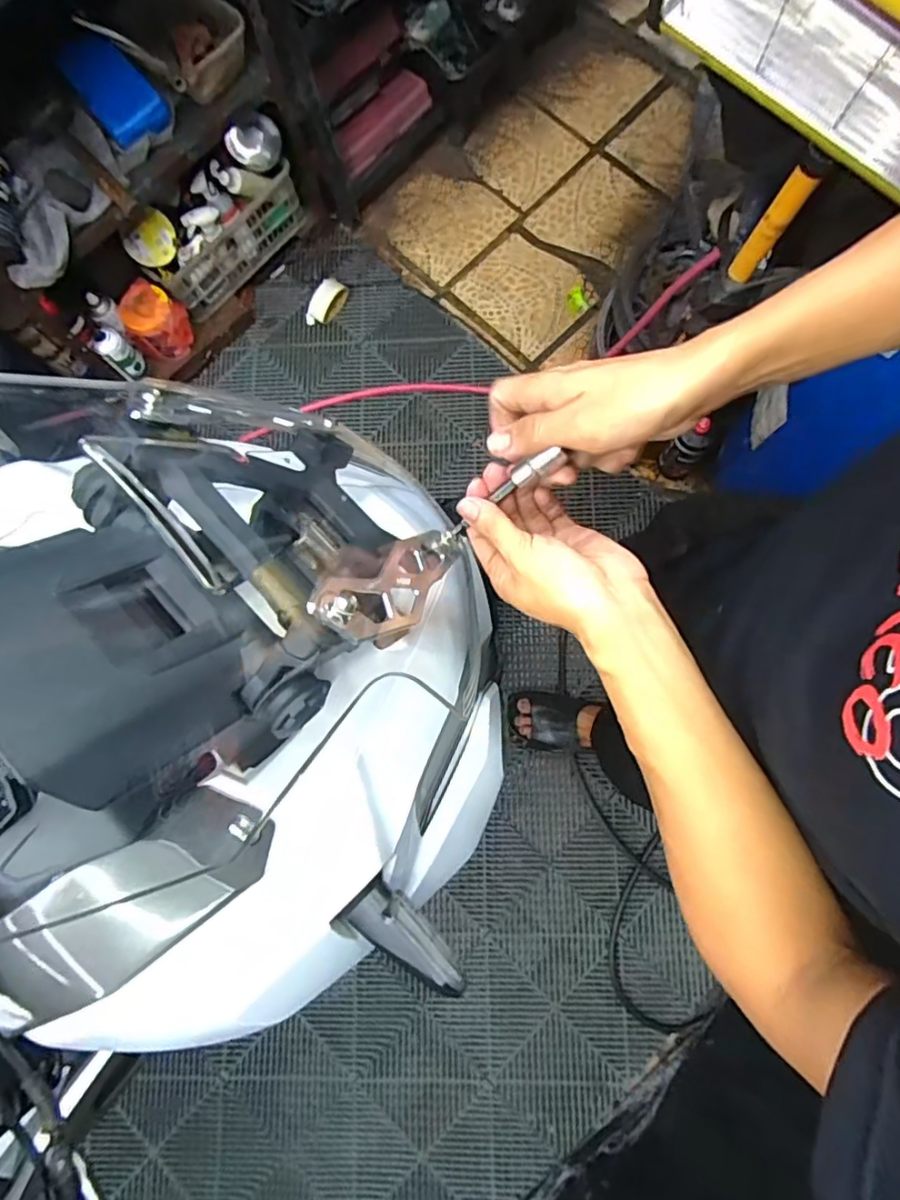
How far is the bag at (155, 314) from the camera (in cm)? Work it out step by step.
Endpoints: (122, 296), (191, 352)
True size: about 21.4 cm
Size in the image = sqrt((191 - 122)^2 + (352 - 296)^2) = 89 px
Focal length: about 590 px
Distance = focal length * true size / size in the image = 590 * 21.4 / 89 = 141.9 cm
